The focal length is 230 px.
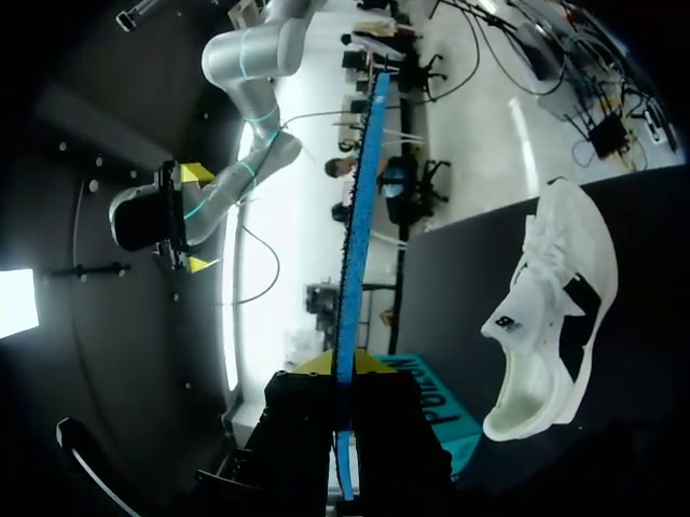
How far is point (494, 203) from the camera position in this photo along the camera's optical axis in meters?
1.295

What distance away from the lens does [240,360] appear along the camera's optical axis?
3.234m

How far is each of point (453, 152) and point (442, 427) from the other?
2.246 m

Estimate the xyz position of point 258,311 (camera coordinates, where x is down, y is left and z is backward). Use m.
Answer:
(0.711, 1.313, -3.195)

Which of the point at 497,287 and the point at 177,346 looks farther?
the point at 177,346

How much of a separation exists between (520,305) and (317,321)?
9.500 feet

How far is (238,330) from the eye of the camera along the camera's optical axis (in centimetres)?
320.2

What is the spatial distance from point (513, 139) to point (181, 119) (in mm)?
3723

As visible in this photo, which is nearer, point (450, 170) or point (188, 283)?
point (450, 170)

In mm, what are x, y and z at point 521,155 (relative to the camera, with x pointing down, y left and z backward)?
(-662, -1065, -955)

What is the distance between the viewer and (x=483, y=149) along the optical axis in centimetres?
135.7

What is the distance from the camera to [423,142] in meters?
2.606

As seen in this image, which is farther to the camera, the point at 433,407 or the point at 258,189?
the point at 258,189

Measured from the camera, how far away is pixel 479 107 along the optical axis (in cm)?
129.7

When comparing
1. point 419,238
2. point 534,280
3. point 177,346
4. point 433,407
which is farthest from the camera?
point 177,346

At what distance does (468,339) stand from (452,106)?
2.381 m

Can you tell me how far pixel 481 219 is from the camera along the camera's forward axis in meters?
0.398

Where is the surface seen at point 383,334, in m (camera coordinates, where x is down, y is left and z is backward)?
(1.055, -0.566, -3.293)

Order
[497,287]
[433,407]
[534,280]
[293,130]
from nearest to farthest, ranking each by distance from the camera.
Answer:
[534,280], [497,287], [433,407], [293,130]

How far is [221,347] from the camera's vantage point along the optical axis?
2672 millimetres

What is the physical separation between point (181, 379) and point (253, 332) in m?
1.513

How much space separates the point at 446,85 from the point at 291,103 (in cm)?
257.3

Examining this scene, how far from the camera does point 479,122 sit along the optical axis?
53.08 inches
